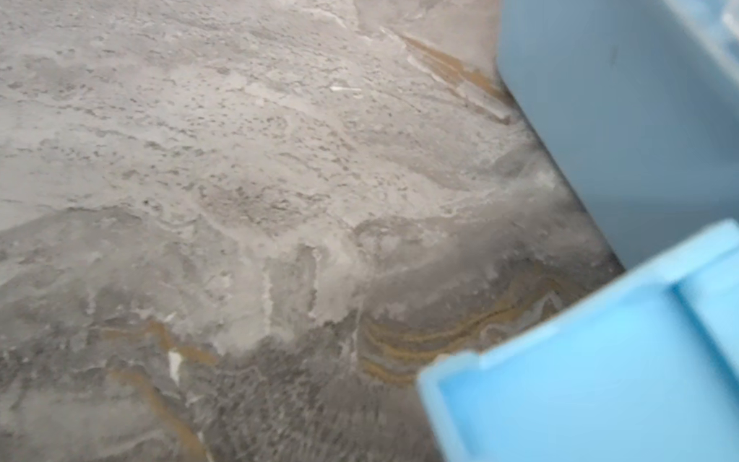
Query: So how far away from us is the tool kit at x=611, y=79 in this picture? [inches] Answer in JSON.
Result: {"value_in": 3.8}
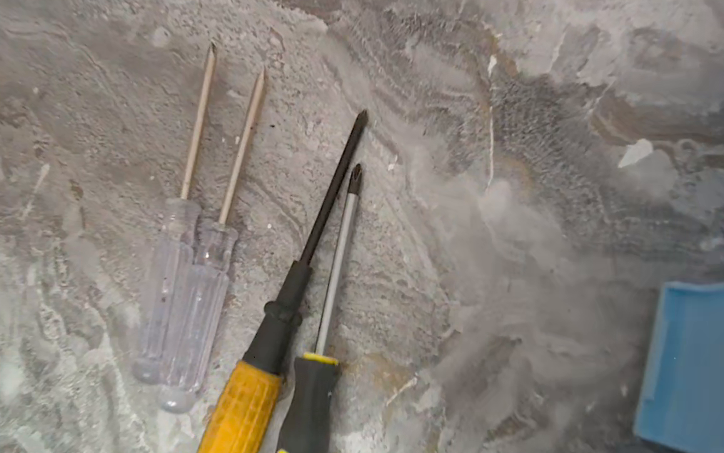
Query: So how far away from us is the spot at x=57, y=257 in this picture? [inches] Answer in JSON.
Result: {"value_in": 8.9}
